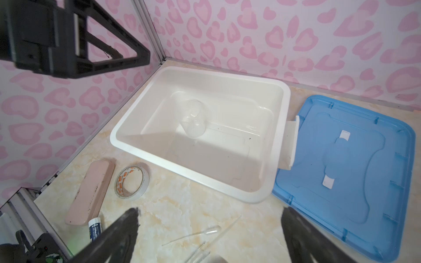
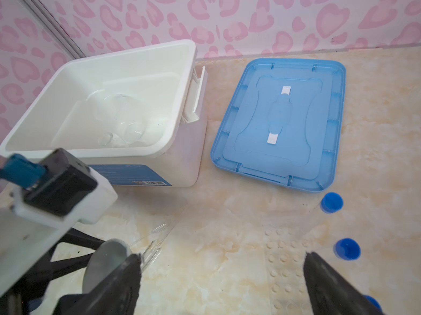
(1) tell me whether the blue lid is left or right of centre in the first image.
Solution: right
